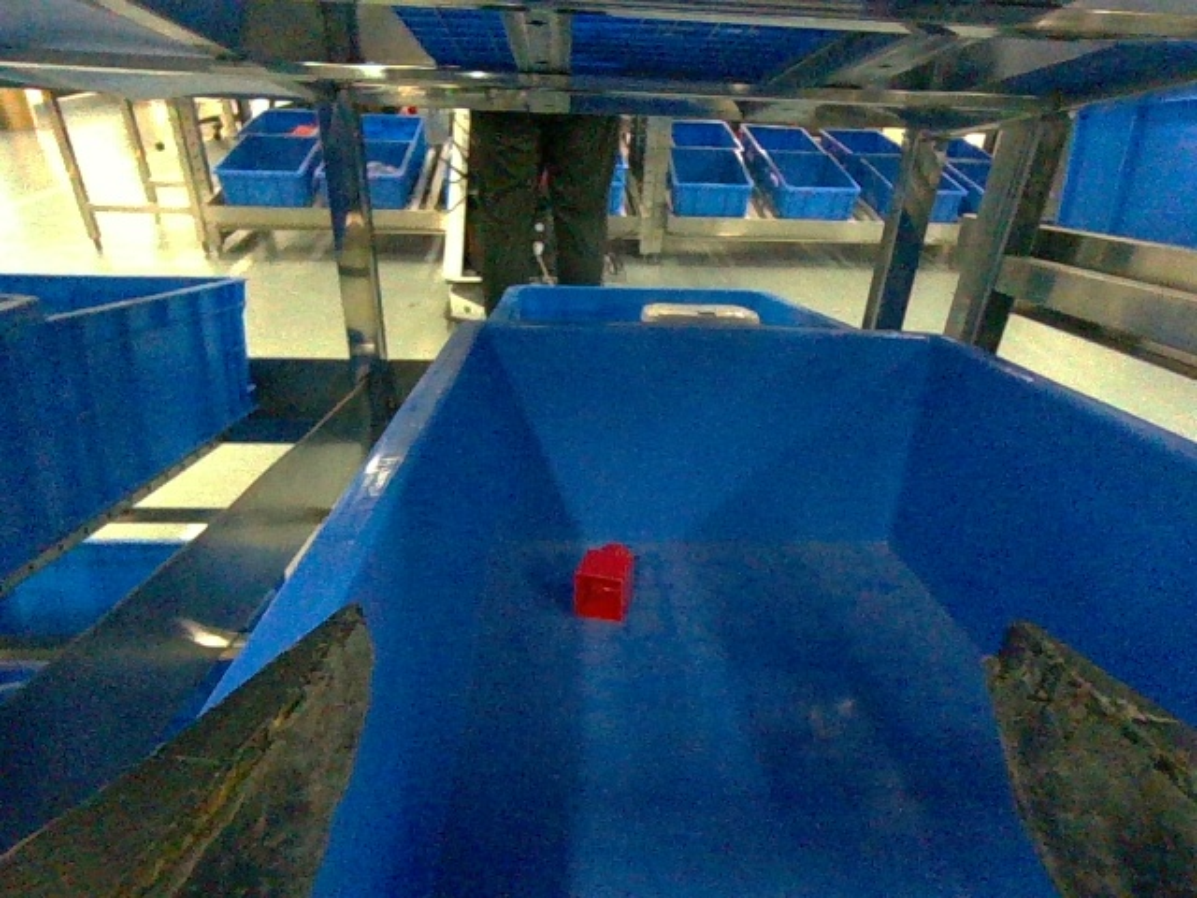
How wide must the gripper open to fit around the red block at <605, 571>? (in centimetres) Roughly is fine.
4 cm
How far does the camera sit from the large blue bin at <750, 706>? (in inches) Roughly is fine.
16 in
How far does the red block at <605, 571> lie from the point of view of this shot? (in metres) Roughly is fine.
0.48 m
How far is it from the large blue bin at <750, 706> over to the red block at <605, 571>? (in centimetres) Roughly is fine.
12 cm
